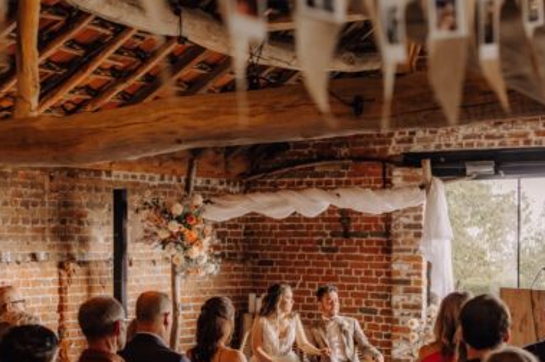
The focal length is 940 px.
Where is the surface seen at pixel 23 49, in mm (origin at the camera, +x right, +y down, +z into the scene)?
(-1726, -912, 6483)

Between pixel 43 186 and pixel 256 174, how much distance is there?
10.4 feet

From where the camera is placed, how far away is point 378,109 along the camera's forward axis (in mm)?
5542

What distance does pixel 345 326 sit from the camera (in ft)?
30.6

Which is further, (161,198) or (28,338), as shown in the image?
(161,198)

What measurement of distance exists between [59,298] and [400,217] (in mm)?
3939

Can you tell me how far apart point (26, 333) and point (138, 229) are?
6.77 meters

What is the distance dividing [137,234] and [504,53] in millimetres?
8086

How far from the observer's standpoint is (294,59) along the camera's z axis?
8.82m

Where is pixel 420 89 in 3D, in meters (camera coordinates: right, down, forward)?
(0.85, -0.52, 5.41)

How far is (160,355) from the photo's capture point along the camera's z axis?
5110mm

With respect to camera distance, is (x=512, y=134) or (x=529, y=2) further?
(x=512, y=134)

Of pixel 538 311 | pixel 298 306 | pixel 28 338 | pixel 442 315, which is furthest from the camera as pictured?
pixel 298 306

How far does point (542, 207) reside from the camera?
10.3 m

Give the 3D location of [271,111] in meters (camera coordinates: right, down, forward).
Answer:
(-0.01, -0.43, 5.78)

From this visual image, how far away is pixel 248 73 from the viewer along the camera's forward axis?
1002 centimetres

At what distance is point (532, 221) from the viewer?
1037 centimetres

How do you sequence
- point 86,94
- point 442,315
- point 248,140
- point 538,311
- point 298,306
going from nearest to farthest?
point 442,315 → point 248,140 → point 538,311 → point 86,94 → point 298,306

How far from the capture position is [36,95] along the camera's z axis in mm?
6765

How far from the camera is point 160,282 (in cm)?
1085

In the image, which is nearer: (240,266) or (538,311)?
(538,311)

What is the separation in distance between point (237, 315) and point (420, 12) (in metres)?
9.64

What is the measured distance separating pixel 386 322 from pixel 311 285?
110 centimetres
